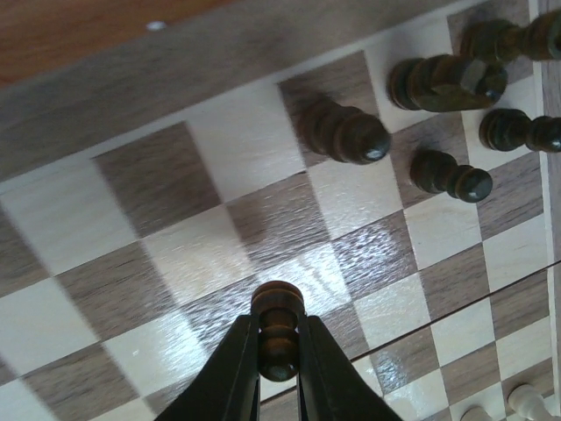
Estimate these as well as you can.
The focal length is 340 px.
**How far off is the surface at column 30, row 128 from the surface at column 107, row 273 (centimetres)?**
5.0 cm

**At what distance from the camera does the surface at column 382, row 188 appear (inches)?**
It's roughly 5.0 in from the lens.

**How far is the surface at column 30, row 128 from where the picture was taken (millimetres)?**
Around 97 mm.

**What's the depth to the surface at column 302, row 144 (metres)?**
That's 0.115 m.

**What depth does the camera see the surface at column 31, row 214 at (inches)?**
That's 4.1 in.

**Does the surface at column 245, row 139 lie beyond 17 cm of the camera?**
nope

